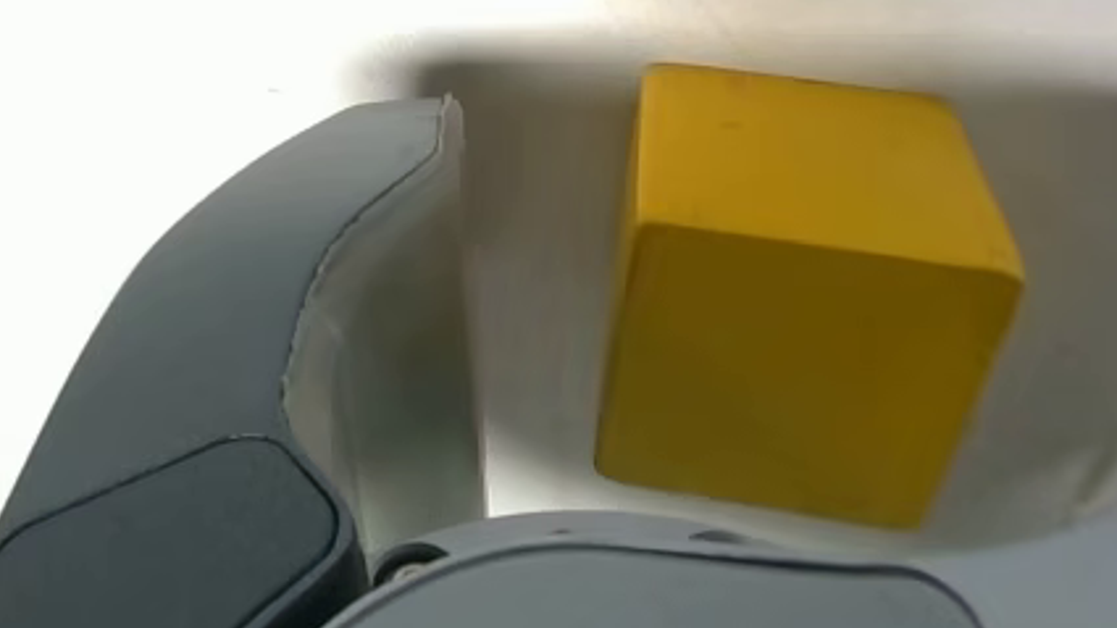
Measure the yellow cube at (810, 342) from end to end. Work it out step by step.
True size ~ 5.5 cm
Endpoints: (790, 509), (843, 84)
Size in the image = sqrt((843 - 790)**2 + (509 - 84)**2) = 428 px
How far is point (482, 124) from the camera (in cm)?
15.1
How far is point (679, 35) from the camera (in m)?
0.138
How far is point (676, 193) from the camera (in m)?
0.114
